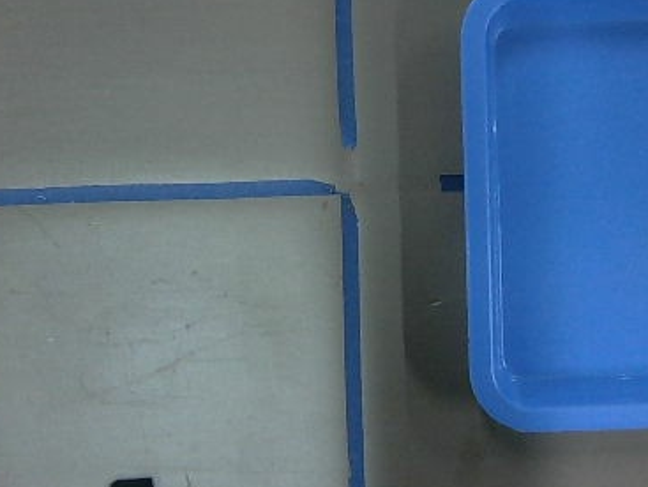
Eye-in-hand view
depth from camera for pixel (267,466)
Roughly is fine.

52 centimeters

Measure the straight-line distance from pixel (267,466) to pixel (246,376). Roughly is fine.

6 centimeters

Give me the depth of pixel (369,258). Roughly is fine.

51 centimeters

Tell me how far it is between pixel (369,258) and pixel (55,240). Roughly is fine.

19 centimeters

does the camera sit more than 20 centimeters from pixel (255,417)

yes

So how far away from us is pixel (170,129) in this picture? Roughly is fine.

50 centimeters

So how far is pixel (255,417) from pixel (170,129)? Roughly is fine.

19 centimeters

Find the distance between pixel (55,240) and the camera. Roughly is fine.

51 centimeters

